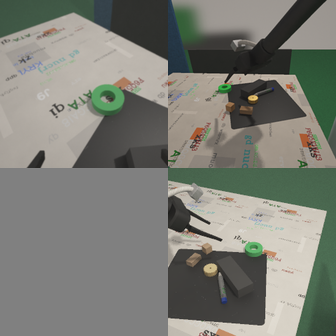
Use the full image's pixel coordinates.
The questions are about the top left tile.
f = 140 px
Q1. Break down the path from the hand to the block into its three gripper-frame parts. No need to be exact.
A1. Right by 8 centimetres / down by 5 centimetres / forward by 6 centimetres

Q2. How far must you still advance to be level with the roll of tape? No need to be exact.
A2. 15 centimetres

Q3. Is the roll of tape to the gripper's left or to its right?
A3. Right

